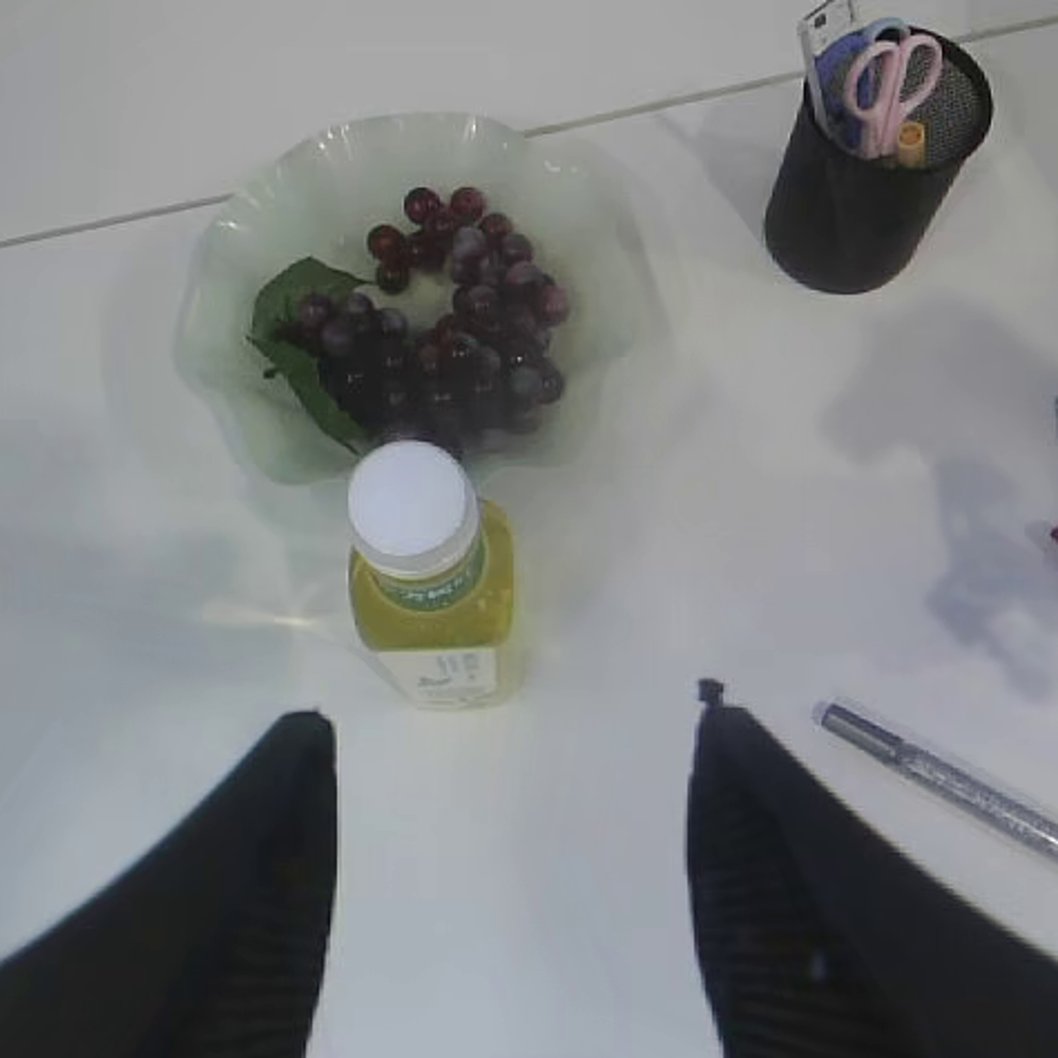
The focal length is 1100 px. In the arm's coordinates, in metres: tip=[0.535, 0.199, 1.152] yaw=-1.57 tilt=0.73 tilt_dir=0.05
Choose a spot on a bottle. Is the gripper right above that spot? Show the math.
Bottle: at (431, 559)
Spot straight below the gripper: (529, 890)
Gap right in the picture ≈ -0.029 m
Gap up in the picture ≈ 0.089 m
Picture right, in the arm's axes = (cos(yaw), sin(yaw)) = (cos(-1.57), sin(-1.57)) = (0.001, -1.000)
Picture up, in the arm's axes = (-sin(yaw), cos(yaw)) = (1.000, 0.001)
Move = gap right · picture right + gap up · picture up = -0.029 · (0.001, -1.000) + 0.089 · (1.000, 0.001) = (0.089, 0.029) m
Target = tip + move = (0.535, 0.199) + (0.089, 0.029) = (0.624, 0.228) m
Distance to move = √(0.089² + 0.029²) = 0.094 m
Lined up (within 0.02 m)? 0.094 ≥ 0.02, so no
